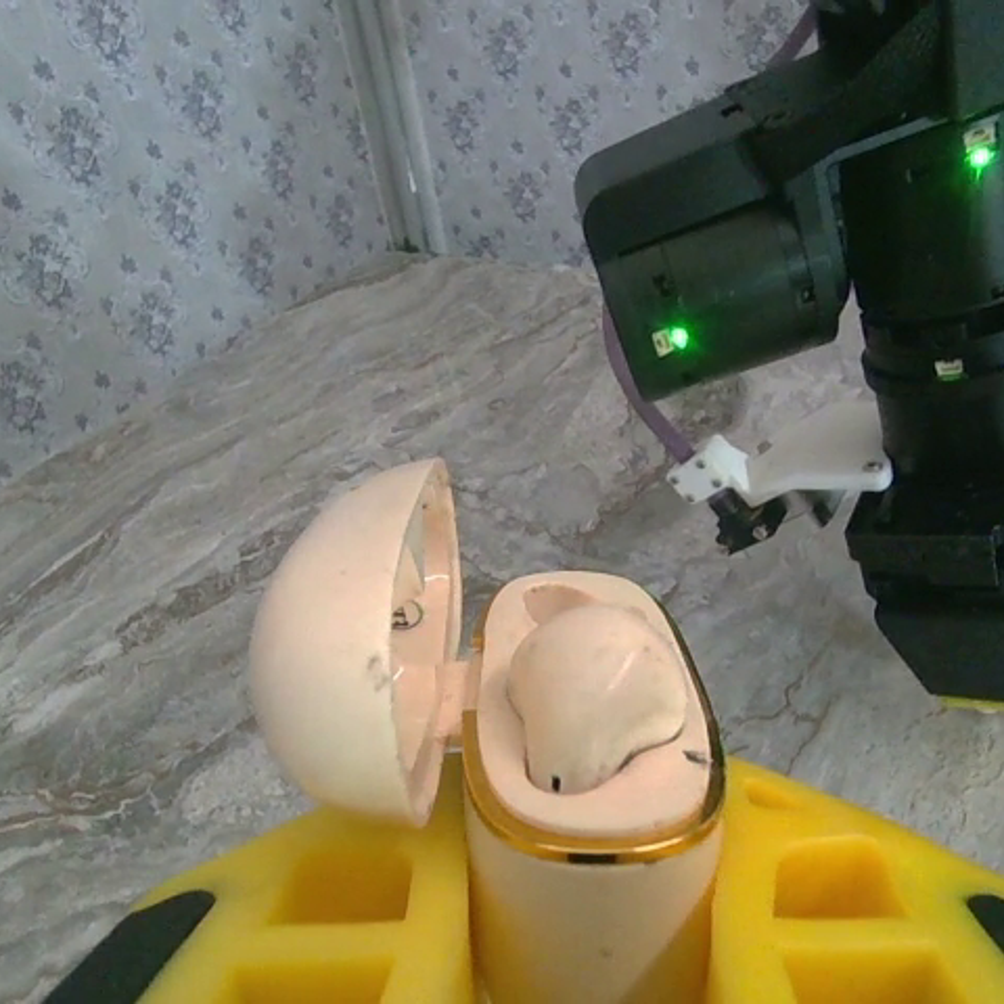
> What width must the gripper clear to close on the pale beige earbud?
0.015 meters
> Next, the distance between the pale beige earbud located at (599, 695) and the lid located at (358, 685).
0.020 meters
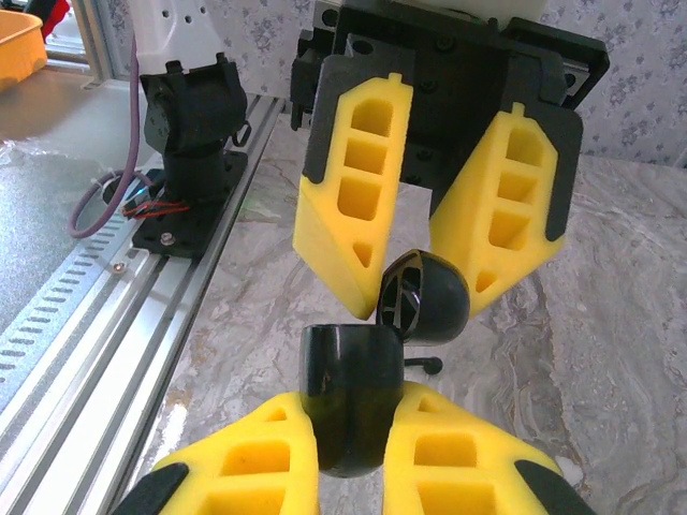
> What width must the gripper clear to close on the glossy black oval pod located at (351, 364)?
0.019 meters
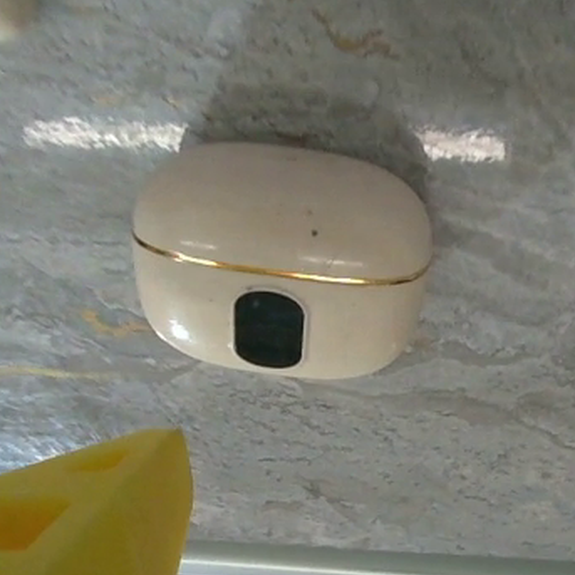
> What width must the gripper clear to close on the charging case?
0.053 meters
